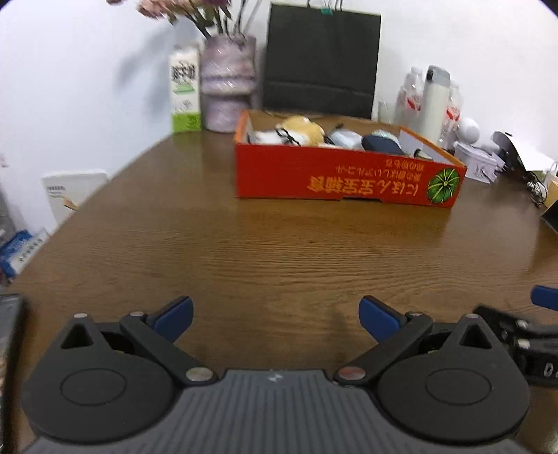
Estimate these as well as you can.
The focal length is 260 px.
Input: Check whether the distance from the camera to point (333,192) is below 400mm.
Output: yep
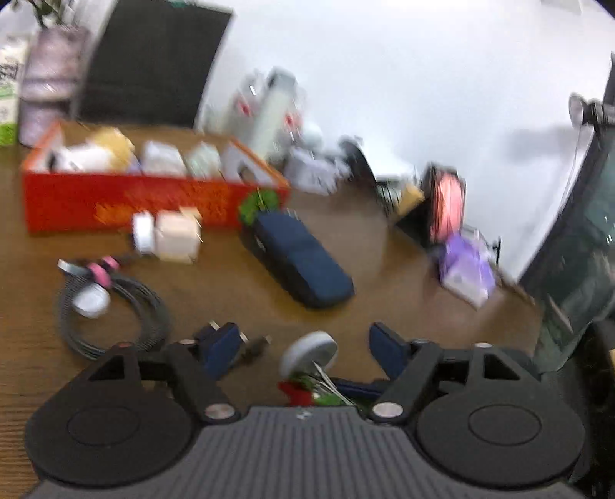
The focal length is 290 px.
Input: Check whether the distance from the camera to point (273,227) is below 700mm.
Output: yep
